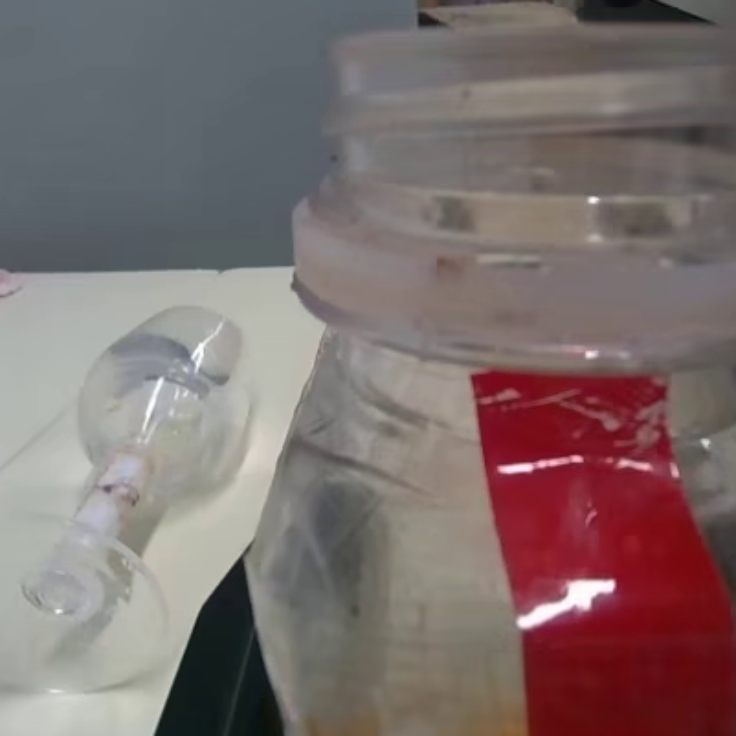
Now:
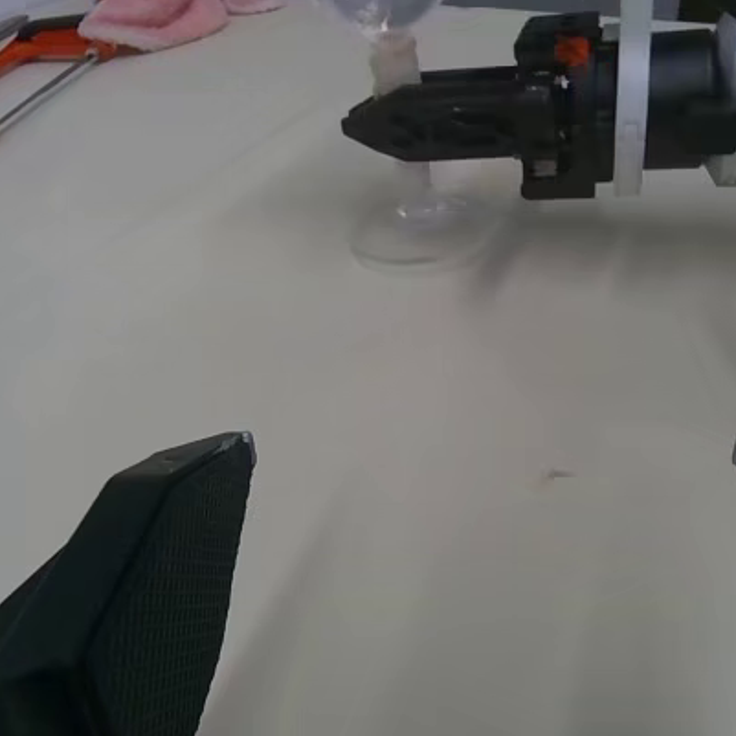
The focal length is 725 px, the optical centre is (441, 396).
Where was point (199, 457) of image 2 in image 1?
on the gripper
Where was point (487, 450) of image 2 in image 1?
out of view
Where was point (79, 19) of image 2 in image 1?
out of view
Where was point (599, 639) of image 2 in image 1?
out of view
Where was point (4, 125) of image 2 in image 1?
out of view
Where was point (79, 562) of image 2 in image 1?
on the gripper
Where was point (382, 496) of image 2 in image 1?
out of view
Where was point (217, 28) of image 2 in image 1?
out of view
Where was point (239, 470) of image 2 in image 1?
on the gripper
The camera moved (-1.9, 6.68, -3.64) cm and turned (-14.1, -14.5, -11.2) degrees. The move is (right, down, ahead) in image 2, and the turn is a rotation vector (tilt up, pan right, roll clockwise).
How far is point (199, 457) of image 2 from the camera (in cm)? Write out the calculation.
In image 1: it moves with the camera, so can't triangulate
Depth by eye ≈ 8.5 cm
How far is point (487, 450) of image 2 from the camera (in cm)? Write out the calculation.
In image 1: out of view, so can't triangulate
Depth by eye ≈ 21.3 cm
